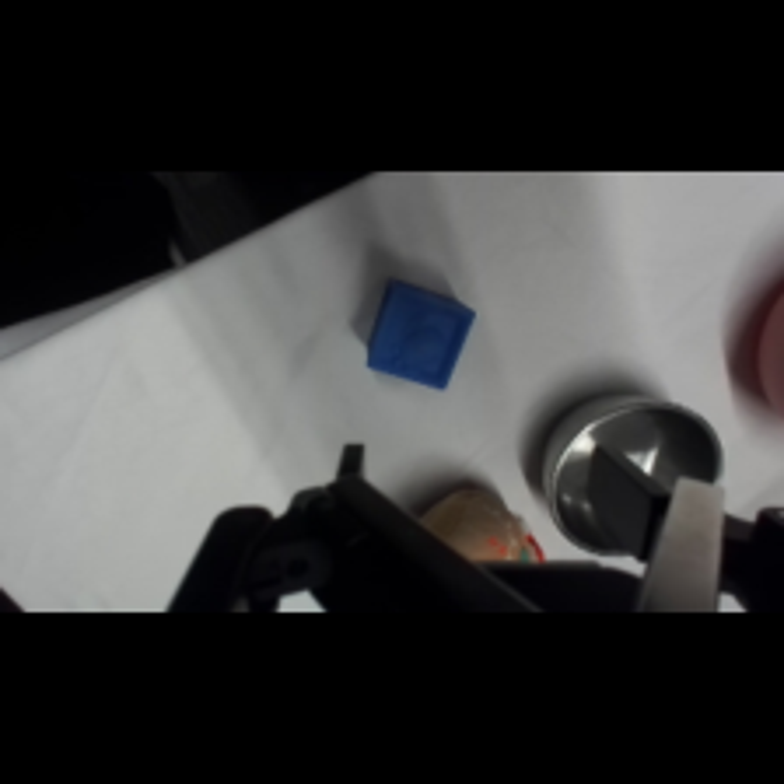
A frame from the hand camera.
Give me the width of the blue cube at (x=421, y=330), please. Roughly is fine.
6 centimeters
